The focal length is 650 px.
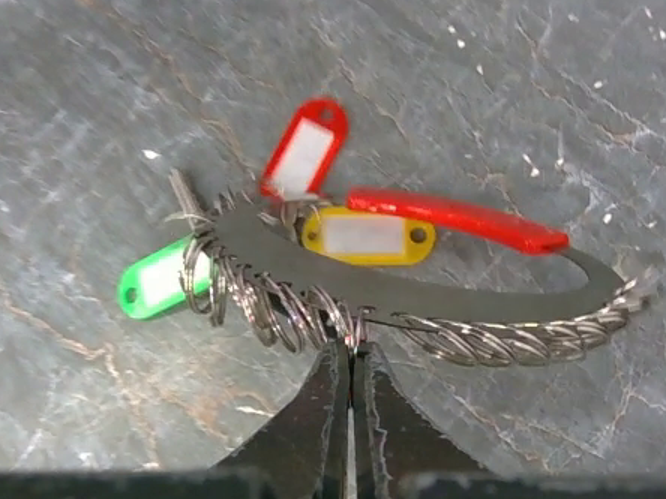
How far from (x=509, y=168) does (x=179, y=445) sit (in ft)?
0.524

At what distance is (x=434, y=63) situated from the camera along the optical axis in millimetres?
259

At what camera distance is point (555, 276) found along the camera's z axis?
0.231 meters

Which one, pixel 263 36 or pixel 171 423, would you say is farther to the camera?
pixel 263 36

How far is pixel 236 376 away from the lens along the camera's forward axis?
9.41 inches

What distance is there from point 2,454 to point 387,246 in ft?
0.541

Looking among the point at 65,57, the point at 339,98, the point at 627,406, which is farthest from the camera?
the point at 65,57

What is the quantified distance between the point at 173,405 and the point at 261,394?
0.110 feet

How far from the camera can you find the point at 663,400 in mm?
215

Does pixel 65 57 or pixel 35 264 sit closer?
pixel 35 264

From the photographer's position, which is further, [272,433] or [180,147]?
[180,147]

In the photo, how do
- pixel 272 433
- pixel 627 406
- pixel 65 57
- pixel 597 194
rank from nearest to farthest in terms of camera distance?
pixel 272 433, pixel 627 406, pixel 597 194, pixel 65 57

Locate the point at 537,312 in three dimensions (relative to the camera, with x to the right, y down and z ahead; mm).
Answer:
(47, 14, 145)

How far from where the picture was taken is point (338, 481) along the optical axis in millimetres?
72

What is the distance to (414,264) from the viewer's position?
24.0cm

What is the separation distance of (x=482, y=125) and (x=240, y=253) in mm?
121

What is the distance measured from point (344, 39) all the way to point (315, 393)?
0.193 m

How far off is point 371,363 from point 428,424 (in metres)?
0.033

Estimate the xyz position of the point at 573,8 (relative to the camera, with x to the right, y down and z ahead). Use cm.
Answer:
(9.5, -9.5, 25.6)

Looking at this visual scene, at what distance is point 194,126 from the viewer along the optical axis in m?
0.267

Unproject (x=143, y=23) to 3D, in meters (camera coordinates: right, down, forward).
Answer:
(-0.080, -0.096, 0.283)

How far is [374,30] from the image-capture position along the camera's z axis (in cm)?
26.6

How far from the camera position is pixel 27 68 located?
0.938 feet
